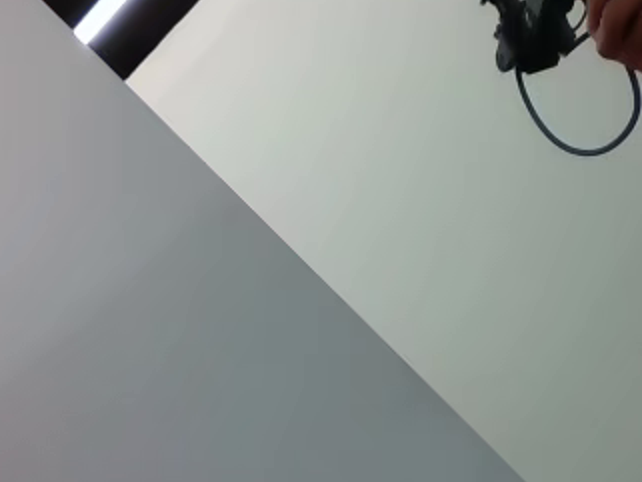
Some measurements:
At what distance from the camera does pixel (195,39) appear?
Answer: Roughly 2235 millimeters from the viewpoint.
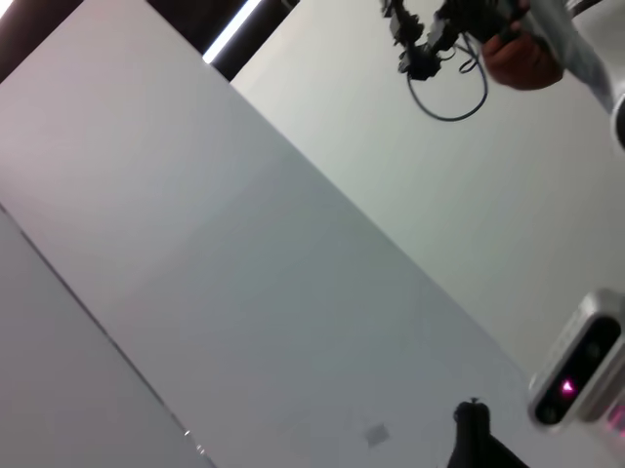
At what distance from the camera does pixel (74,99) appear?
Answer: Roughly 941 millimeters from the viewpoint.
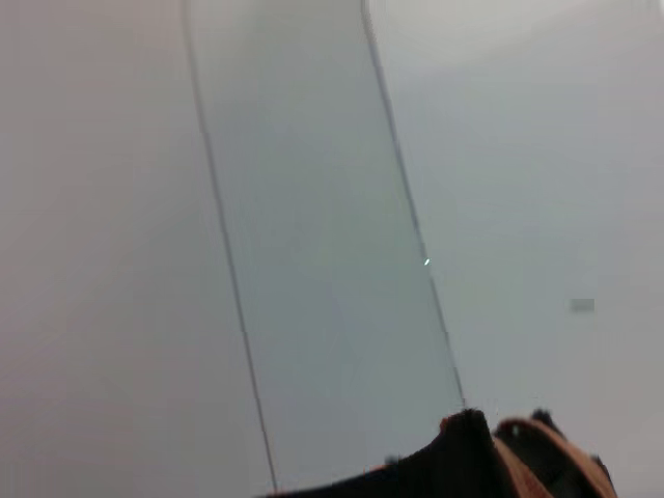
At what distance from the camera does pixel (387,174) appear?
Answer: Roughly 942 millimeters from the viewpoint.
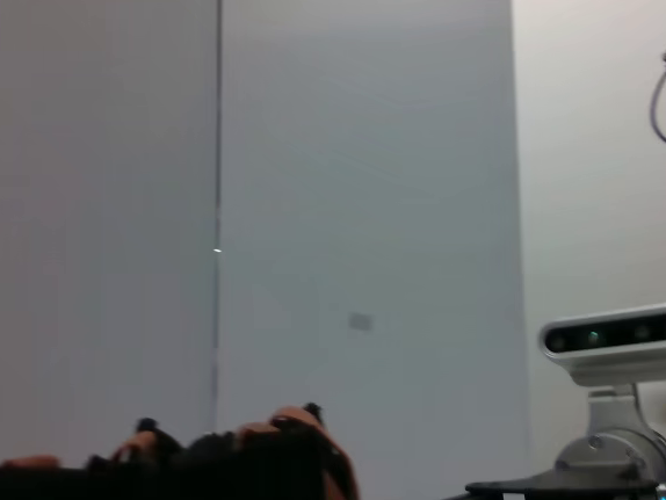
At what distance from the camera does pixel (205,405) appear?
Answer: Roughly 919 millimeters from the viewpoint.
